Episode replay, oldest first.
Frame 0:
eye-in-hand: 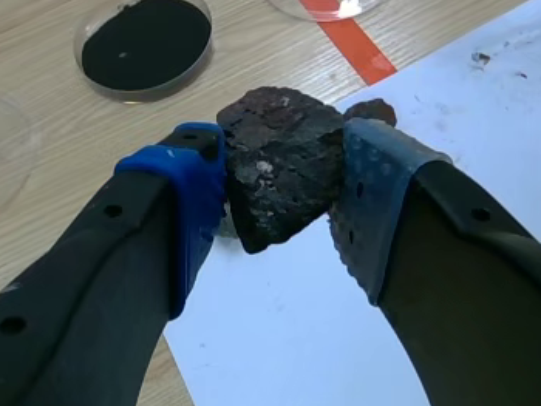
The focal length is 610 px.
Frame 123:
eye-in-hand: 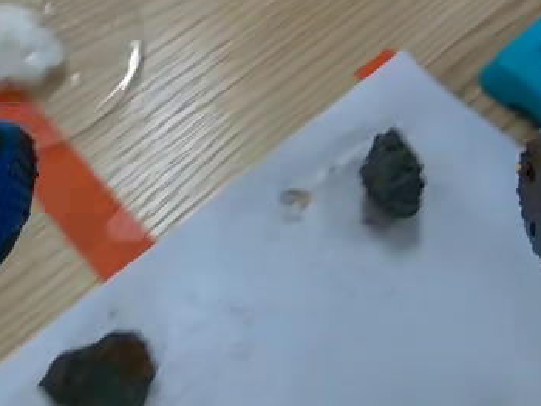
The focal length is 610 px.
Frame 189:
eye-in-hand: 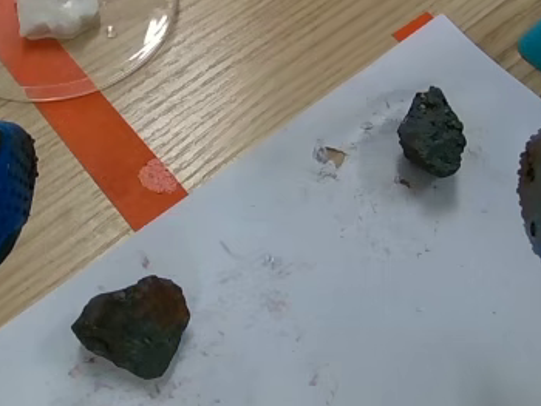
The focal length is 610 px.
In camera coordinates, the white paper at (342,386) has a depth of 165 mm.
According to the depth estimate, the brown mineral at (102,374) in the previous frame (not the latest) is 151 mm from the camera.
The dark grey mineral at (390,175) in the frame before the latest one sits 185 mm from the camera.
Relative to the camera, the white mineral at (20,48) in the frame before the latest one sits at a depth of 199 mm.
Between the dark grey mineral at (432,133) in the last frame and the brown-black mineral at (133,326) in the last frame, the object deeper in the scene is the dark grey mineral.
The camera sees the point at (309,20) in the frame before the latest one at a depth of 233 mm.
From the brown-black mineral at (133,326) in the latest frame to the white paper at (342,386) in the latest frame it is 57 mm.
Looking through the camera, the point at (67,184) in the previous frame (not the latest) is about 193 mm away.
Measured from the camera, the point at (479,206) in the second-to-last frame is 202 mm away.
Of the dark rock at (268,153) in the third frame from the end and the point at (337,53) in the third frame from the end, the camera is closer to the dark rock at (268,153) in the third frame from the end.
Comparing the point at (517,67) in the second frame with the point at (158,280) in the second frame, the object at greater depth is the point at (517,67) in the second frame.
